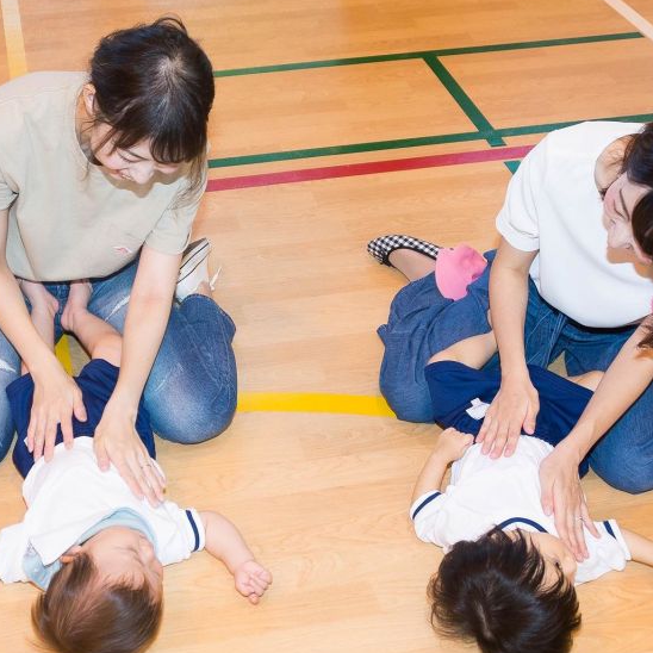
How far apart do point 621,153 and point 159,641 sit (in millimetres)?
1294

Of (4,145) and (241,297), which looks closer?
(4,145)

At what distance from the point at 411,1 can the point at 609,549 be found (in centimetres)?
276

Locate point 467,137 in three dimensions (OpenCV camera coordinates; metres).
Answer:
(0.47, -0.63, 3.21)

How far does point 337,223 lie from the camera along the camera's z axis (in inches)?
112

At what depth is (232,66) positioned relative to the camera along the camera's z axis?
3.55 meters

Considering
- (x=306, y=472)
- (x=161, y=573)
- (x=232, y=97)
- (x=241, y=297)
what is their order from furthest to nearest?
(x=232, y=97) > (x=241, y=297) > (x=306, y=472) > (x=161, y=573)

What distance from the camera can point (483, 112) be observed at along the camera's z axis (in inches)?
132

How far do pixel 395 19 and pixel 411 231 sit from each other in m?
1.44

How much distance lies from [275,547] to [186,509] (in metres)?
0.20

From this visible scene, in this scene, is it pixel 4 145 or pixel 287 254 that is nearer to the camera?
pixel 4 145

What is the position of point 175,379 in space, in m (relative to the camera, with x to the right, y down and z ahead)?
(-0.34, 0.12, 2.15)

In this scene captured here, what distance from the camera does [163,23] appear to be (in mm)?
1667

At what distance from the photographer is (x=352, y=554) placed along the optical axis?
2007mm

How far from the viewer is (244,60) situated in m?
3.60

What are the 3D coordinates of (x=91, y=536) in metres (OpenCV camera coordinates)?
(-0.45, 0.40, 1.80)

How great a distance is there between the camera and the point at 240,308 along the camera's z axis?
2568mm

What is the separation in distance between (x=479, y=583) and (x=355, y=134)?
1.88 m

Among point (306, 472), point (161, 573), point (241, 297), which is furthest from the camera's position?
point (241, 297)

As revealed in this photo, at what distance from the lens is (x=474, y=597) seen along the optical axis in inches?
67.4

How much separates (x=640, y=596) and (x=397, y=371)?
711mm

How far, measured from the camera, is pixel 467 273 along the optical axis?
2.43 metres

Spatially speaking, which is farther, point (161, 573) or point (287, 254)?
point (287, 254)
